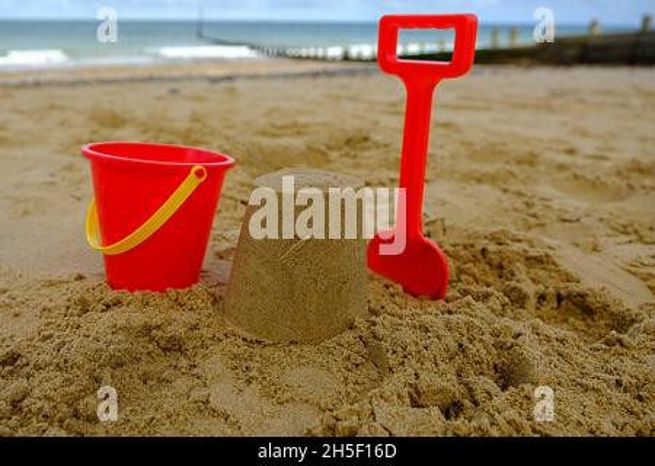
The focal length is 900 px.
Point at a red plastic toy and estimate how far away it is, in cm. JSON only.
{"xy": [421, 88], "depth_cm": 99.6}
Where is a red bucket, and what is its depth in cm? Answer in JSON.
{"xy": [153, 211], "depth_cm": 95.4}
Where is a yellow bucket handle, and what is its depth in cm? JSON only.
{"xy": [149, 223], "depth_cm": 94.1}
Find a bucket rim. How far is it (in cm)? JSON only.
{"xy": [105, 156], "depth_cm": 93.0}
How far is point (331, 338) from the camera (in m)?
0.919
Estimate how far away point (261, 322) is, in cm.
91.4
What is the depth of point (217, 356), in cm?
88.2
